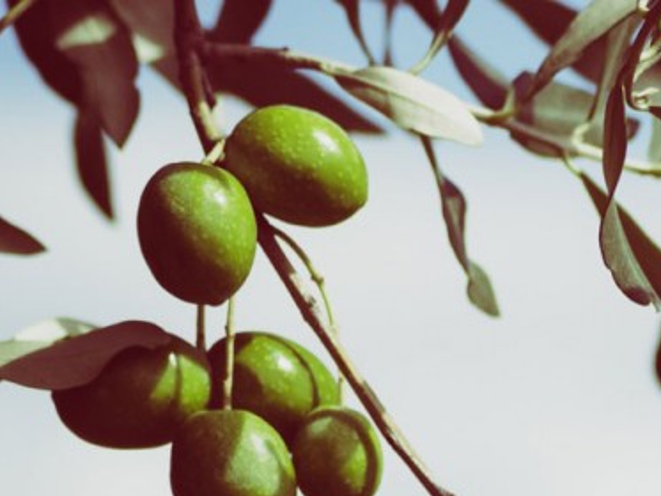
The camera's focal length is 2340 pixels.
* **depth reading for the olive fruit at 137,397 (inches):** 13.3
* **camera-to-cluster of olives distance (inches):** 13.8
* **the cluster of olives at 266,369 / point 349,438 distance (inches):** 0.7
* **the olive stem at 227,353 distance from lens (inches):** 13.6
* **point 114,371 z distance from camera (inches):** 13.3
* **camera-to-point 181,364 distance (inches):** 13.5
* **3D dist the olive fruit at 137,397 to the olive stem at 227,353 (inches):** 0.6
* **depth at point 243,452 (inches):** 13.0
